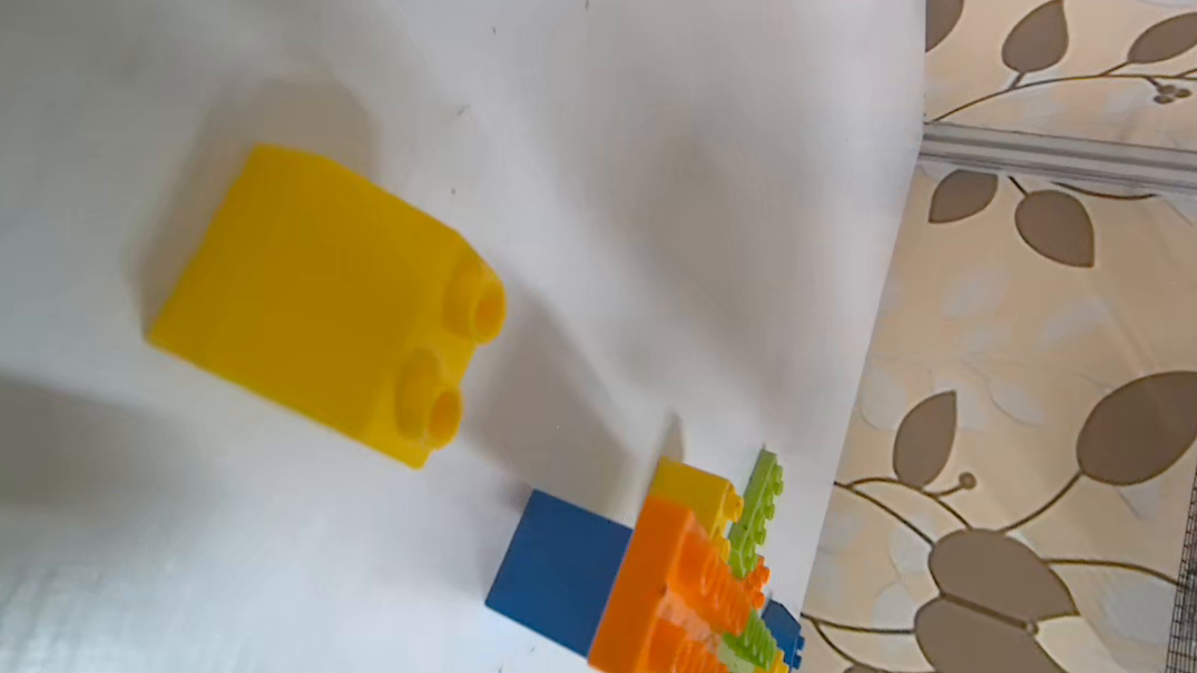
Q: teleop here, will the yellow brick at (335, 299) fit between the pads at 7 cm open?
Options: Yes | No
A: Yes
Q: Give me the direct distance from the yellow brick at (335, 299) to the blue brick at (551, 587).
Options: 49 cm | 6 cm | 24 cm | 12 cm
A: 12 cm
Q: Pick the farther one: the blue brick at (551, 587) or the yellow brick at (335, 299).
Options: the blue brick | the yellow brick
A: the blue brick
